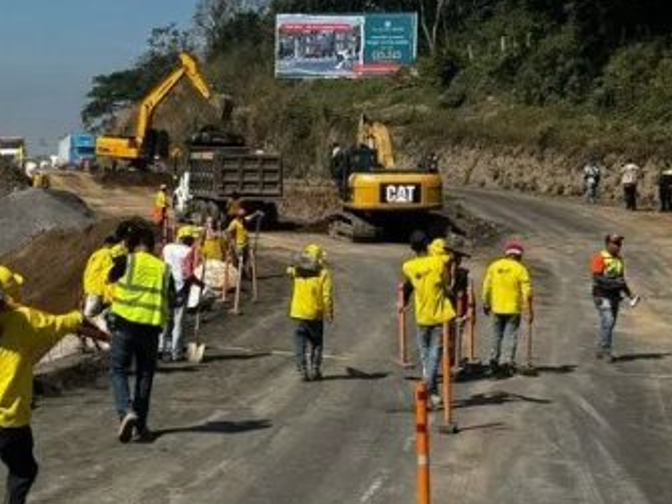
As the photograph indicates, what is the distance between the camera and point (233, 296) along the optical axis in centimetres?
2340

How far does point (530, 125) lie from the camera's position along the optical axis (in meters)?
54.2

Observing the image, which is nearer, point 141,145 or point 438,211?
point 438,211

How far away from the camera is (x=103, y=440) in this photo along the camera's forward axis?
12.5m

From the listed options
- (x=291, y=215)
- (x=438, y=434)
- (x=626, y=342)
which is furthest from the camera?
(x=291, y=215)

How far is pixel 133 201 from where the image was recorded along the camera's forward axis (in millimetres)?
46007

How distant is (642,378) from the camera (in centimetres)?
1759

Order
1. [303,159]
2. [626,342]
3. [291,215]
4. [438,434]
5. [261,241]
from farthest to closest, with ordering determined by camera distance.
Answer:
[303,159] → [291,215] → [261,241] → [626,342] → [438,434]

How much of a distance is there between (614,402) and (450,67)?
54.9 metres

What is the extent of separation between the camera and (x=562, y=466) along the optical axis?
1186 centimetres

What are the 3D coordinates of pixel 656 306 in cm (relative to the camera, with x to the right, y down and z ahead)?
(613, 105, 2558)

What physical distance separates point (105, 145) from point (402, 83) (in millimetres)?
26372

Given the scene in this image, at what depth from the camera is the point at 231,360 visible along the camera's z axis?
18036 millimetres

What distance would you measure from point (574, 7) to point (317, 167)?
1760 centimetres

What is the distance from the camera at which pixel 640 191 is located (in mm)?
45937

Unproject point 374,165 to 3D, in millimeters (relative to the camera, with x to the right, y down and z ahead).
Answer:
(1030, -2401, 36070)

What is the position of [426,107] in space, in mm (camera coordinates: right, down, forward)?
(4425, -7194, 64836)

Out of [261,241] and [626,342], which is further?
[261,241]

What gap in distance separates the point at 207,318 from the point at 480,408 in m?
8.07

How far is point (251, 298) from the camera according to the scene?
24.1 metres

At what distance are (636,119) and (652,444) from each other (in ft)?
121

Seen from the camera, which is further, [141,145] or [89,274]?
[141,145]

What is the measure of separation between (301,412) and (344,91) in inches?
2398
